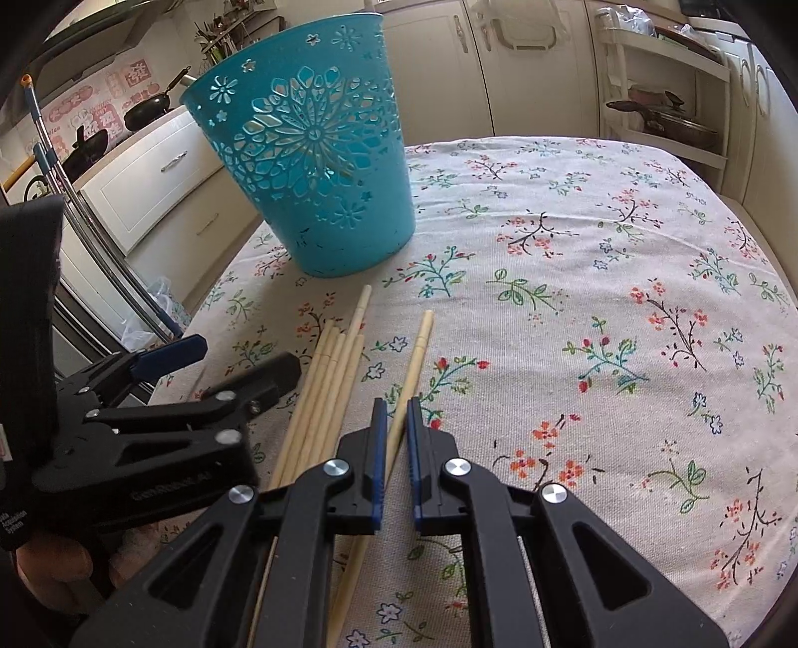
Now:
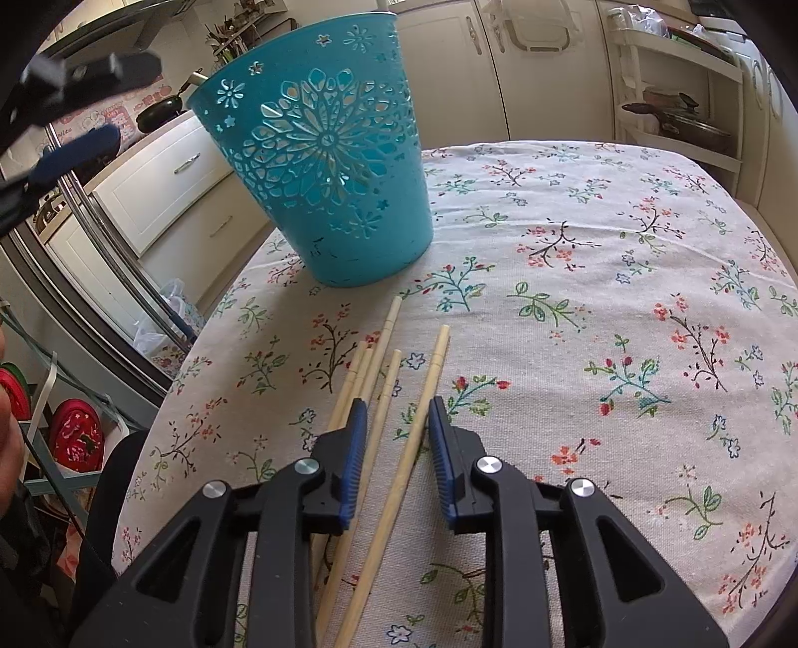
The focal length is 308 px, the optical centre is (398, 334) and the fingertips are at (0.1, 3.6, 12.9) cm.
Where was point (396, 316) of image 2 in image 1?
[379, 303]
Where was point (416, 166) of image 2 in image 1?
[399, 159]
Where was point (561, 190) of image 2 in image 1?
[542, 183]
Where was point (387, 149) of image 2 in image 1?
[371, 143]
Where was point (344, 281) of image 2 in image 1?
[330, 271]
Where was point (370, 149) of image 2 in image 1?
[355, 143]
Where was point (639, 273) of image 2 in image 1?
[617, 260]
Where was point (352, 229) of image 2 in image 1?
[338, 219]
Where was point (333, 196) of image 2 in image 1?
[319, 188]
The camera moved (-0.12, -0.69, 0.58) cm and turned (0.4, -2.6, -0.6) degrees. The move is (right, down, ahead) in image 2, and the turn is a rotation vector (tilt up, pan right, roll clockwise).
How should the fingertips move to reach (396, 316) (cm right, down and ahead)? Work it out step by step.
Match in image 1: (379, 303)
Lens distortion: small
Without the rotation = (379, 303) rotated by (-0.4, 2.6, 0.6) degrees = (393, 305)
Shift in y = 305 - 316 = -11 px
Pixels from centre = 305 - 334 = -29 px
Depth = (focal length * move down - pixels from centre * move ahead) / shift = (308 * (-0.69) - (-29) * 0.58) / (-11) = (-212.52 - (-16.82)) / (-11) = -195.7 / (-11) = 17.8 cm
Right of the camera = (x - centre x) * depth / focal length = (396 - 398) * 17.8 / 308 = -0.1 cm
Down from the camera = (y - centre y) * depth / focal length = (316 - 334) * 17.8 / 308 = -1.0 cm
From the fingertips = (right, down, depth) - fingertips = (-0.1, -1.0, 17.8) - (0.1, 3.6, 12.9) = (-0.2, -4.6, 4.9) cm
Is that point where the fingertips would close? no
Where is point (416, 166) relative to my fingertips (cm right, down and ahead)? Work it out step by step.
Match in image 1: (399, 159)
Lens distortion: too large to triangulate
Depth by eye: about 16.3 cm
Right of the camera: about 1.1 cm
Down from the camera: about -10.0 cm
From the fingertips = (right, down, depth) - fingertips = (1.1, -10.0, 16.3) - (0.1, 3.6, 12.9) = (1.0, -13.6, 3.4) cm
Is that point where the fingertips would close? no
